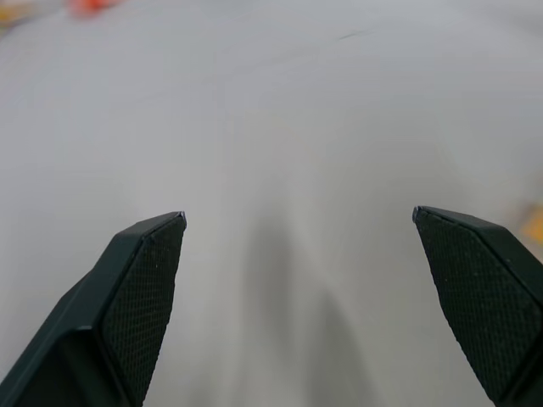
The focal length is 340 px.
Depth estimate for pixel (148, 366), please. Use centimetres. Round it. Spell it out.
Seven centimetres.
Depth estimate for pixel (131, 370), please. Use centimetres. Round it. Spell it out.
Six centimetres.
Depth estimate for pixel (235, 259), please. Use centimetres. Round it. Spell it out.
Sixteen centimetres.
